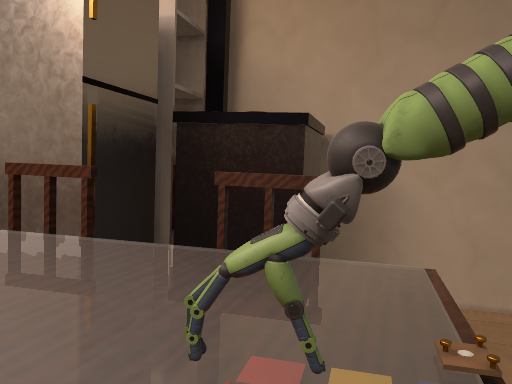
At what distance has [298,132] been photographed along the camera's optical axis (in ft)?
8.712

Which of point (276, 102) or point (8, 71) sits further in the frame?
point (276, 102)

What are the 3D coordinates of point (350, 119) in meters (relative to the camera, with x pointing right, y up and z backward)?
(0.757, 0.581, -3.598)

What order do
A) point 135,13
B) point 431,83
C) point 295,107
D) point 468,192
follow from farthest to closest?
point 295,107
point 468,192
point 135,13
point 431,83

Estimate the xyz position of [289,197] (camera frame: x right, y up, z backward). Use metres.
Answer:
(0.201, -0.033, -2.691)

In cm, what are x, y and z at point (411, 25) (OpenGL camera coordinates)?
(119.4, 127.8, -344.5)

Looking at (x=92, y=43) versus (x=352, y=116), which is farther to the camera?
(x=352, y=116)

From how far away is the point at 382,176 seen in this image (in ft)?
1.474

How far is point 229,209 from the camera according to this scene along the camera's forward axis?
2789mm

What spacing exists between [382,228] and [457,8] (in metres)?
1.752

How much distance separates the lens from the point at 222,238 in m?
1.695

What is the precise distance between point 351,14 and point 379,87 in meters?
0.621

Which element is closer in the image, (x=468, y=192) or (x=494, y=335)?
(x=494, y=335)

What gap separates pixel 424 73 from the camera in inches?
135.49

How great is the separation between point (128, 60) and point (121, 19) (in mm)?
217

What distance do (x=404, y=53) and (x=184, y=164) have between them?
6.357 feet

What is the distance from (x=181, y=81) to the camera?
3.778 metres

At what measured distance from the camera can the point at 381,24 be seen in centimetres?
349.9

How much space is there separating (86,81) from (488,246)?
3.009 meters

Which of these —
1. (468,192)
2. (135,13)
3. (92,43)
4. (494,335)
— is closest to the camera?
(92,43)

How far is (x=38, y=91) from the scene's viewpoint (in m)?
2.212

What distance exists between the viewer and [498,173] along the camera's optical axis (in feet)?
10.999

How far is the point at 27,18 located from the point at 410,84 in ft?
8.663
